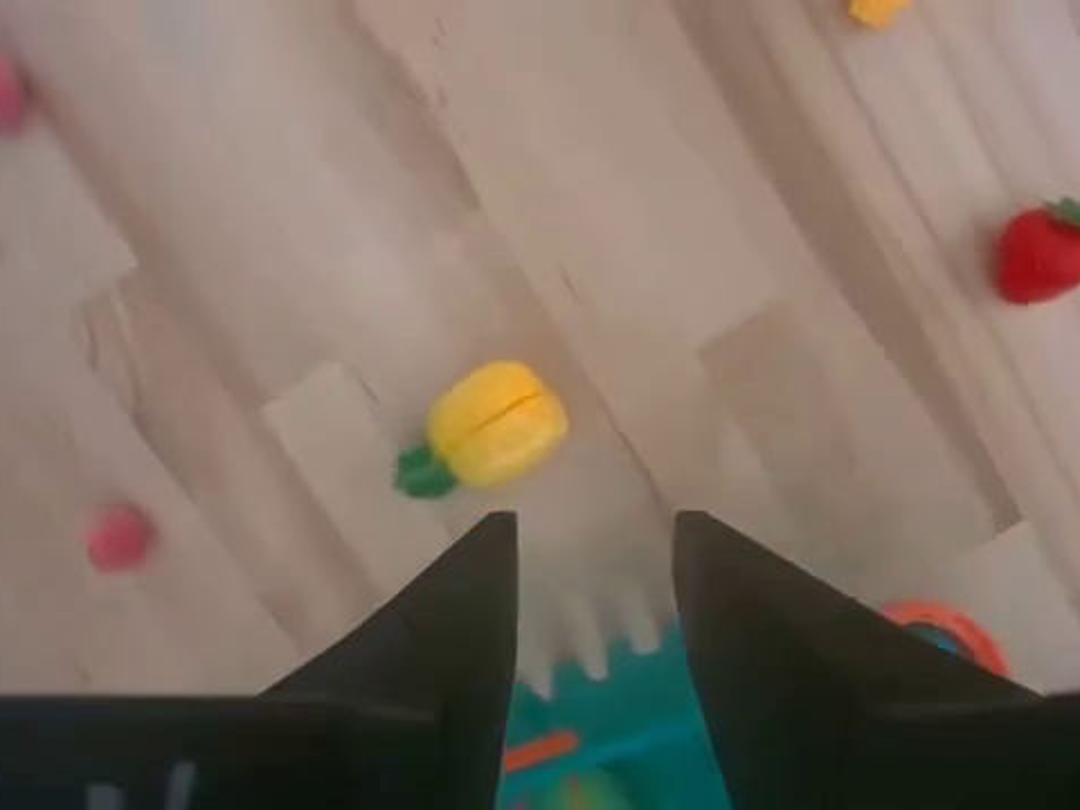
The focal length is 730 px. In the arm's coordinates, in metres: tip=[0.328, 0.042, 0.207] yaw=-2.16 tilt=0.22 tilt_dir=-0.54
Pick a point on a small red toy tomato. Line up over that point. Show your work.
Small red toy tomato: pixel (1054, 246)
Going straight down, the gripper lands at: (565, 380)
Offset right in the picture ≈ 0.197 m
Offset up in the picture ≈ 0.058 m
Picture right, in the arm's axes = (cos(yaw), sin(yaw)) = (cos(-2.16), sin(-2.16)) = (-0.556, -0.831)
Picture up, in the arm's axes = (-sin(yaw), cos(yaw)) = (0.831, -0.556)
Move = offset right * picture right + offset up * picture up = 0.197 * (-0.556, -0.831) + 0.058 * (0.831, -0.556) = (-0.061, -0.196) m
Target = tip + move = (0.328, 0.042) + (-0.061, -0.196) = (0.267, -0.154) m
Distance to move = sqrt((-0.061)^2 + (-0.196)^2) = 0.205 m
Lined up to begin with (within 0.02 m)? 0.205 >= 0.02, so no
